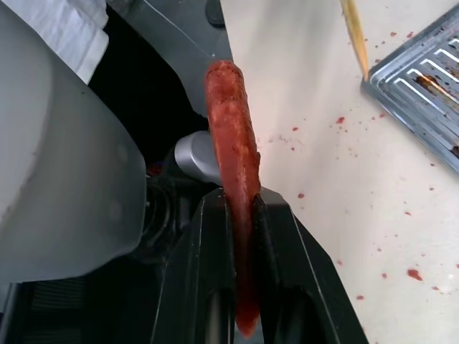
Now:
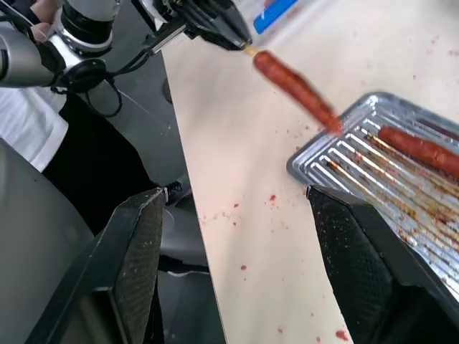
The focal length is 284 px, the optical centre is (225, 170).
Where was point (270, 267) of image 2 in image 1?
[333, 197]
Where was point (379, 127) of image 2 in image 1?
out of view
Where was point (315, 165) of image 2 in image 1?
[399, 81]
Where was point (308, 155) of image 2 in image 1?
[391, 69]
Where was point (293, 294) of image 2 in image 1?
[358, 226]
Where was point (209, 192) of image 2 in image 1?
[264, 113]
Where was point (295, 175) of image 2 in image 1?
[373, 93]
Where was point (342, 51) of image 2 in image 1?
out of view
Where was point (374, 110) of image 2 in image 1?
out of view
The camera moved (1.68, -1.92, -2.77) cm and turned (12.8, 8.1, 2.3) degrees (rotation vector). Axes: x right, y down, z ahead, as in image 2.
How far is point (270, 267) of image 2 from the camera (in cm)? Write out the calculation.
In image 1: (333, 197)
Lens distortion: small
Corrected for the turn = (333, 197) rotated by (-12.8, -8.1, -2.3) degrees = (295, 257)
Shift in x = 295 − 270 = 25 px
Pixels from centre = 295 − 225 = 70 px
Depth = (focal length × move right − pixels from centre × move ahead) / shift = (284 × 1.68 − 70 × (-2.77)) / 25 = (477.12 − (-193.9)) / 25 = 671.02 / 25 = 26.8 cm
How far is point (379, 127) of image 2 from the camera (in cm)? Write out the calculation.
In image 1: out of view, so can't triangulate
Estimated depth ≈ 28.3 cm
